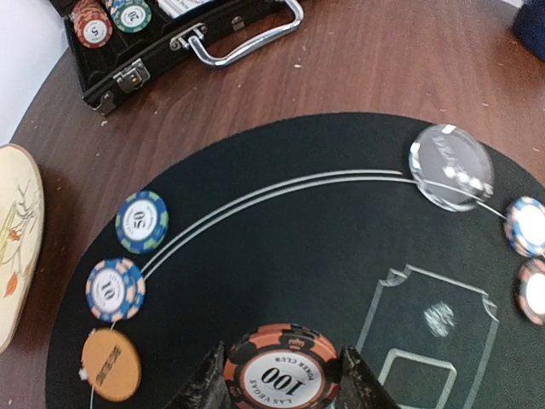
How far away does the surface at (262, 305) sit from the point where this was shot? 15.7 centimetres.
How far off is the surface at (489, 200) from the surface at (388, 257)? 8.8 centimetres.
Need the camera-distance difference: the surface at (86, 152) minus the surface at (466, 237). 4.7 centimetres.
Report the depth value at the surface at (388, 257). 15.8 centimetres.
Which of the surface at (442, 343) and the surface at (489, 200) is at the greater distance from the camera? The surface at (489, 200).
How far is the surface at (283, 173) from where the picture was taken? 17.9 centimetres.
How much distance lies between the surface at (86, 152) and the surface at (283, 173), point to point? 17.2 centimetres.
